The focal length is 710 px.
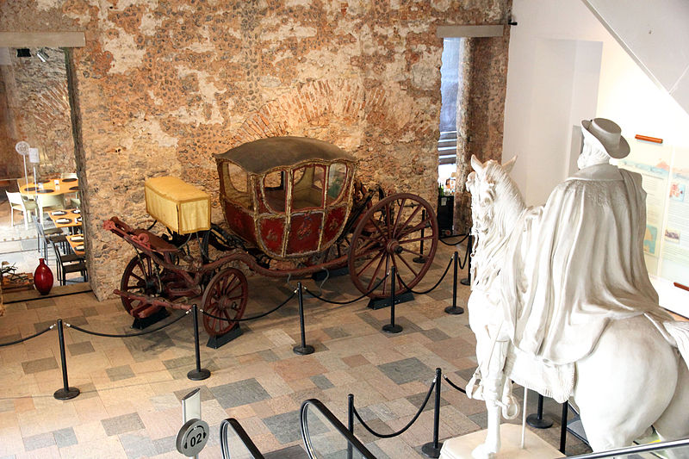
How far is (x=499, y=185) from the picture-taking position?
4.42m

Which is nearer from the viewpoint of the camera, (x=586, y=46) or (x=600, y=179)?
(x=600, y=179)

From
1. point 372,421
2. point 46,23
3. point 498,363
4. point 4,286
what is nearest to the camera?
point 498,363

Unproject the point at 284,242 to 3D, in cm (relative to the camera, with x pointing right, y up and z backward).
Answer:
(-63, -14, -752)

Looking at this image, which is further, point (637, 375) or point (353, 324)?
point (353, 324)

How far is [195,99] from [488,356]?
5012 millimetres

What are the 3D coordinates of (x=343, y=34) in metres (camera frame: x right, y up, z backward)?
(-0.02, 2.42, -8.82)

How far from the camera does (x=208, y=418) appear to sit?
19.2 ft

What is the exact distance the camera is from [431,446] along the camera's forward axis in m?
5.46

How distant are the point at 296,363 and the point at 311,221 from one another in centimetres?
158

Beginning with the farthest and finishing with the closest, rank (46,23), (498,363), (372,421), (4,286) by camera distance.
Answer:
(4,286) → (46,23) → (372,421) → (498,363)

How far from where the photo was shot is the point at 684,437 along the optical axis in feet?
12.9

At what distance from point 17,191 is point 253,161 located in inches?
162

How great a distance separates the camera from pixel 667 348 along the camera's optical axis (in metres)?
3.87

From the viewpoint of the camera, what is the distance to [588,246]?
4160 millimetres

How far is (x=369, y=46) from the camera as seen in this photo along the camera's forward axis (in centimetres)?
902

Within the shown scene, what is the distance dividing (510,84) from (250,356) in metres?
5.53

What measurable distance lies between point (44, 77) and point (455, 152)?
945 centimetres

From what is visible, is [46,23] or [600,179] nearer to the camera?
[600,179]

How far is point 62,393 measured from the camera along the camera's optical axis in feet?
20.4

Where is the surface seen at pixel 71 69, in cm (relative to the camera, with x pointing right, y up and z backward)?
(-297, 174, -769)

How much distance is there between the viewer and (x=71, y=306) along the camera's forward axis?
8125 mm

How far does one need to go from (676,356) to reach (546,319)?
2.40 ft
